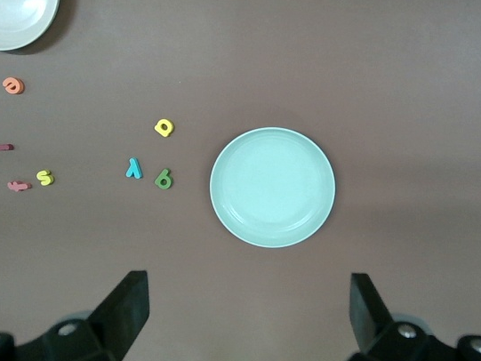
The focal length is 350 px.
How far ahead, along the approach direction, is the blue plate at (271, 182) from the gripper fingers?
About 15.8 in along the axis.
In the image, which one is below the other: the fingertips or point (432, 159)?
In the image, the fingertips are below point (432, 159).
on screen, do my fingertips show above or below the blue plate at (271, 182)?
The fingertips appear below the blue plate at (271, 182) in the shot.
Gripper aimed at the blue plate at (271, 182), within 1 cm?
nope
